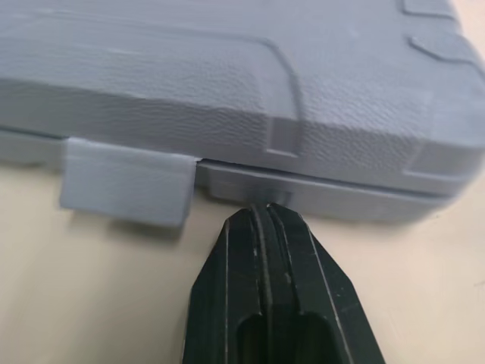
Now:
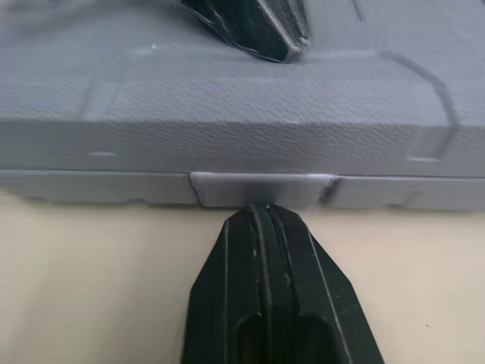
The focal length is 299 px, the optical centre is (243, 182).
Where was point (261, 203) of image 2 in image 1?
on the gripper
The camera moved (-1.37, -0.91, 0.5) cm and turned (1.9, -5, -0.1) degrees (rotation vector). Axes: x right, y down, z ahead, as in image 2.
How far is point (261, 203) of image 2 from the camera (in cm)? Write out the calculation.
Match in image 1: it moves with the camera, so can't triangulate
Depth by eye ≈ 9.0 cm
